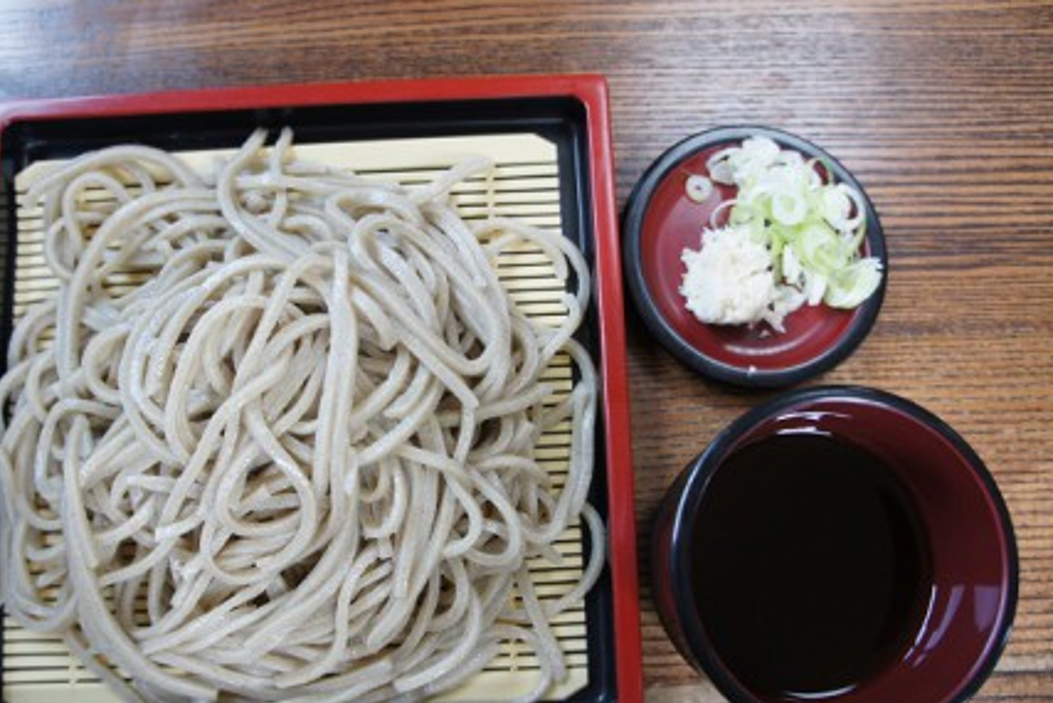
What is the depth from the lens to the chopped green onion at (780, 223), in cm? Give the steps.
Opposite edges: (723, 148), (867, 299)
Actual size across the view ≈ 7.5 cm
Size in pixels = √((867 − 723)² + (299 − 148)²) = 209 px
Focal length ≈ 1080 px
Distance from the camera = focal length × actual size ÷ size in pixels = 1080 × 7.5 ÷ 209 = 38.8 cm
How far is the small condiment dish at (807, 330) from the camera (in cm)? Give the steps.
Opposite edges: (623, 256), (887, 256)
Actual size across the view ≈ 9.5 cm
Size in pixels = 887 − 623 = 264 px
Distance from the camera = focal length × actual size ÷ size in pixels = 1080 × 9.5 ÷ 264 = 38.9 cm
